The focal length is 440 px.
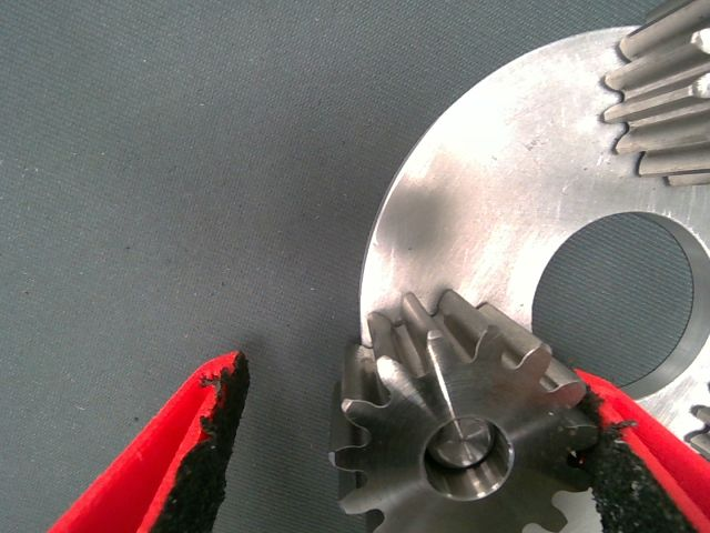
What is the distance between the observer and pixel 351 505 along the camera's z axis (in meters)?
0.079

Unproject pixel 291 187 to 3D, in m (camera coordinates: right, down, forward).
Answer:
(-0.017, -0.021, 0.106)

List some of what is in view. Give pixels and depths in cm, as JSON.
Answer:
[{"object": "larger gear", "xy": [444, 433], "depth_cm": 8.1}]

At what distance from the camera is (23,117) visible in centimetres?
9.8

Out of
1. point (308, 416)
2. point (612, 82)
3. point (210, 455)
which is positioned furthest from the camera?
point (308, 416)

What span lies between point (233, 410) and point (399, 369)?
0.125 ft

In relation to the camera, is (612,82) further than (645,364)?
No

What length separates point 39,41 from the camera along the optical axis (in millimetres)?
96

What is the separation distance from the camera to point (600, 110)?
100 millimetres

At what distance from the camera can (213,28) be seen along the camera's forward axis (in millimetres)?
99

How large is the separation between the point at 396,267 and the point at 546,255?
0.038 m

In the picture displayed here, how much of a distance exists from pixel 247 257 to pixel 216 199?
1.6 cm

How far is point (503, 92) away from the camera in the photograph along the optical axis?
0.326ft

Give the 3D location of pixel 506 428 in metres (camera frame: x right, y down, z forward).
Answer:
(0.026, 0.028, 0.077)

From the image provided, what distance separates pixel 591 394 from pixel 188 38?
11.7cm

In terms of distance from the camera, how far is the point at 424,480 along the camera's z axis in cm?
7.8

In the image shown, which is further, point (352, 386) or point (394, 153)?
point (394, 153)

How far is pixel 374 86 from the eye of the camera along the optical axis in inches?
4.08
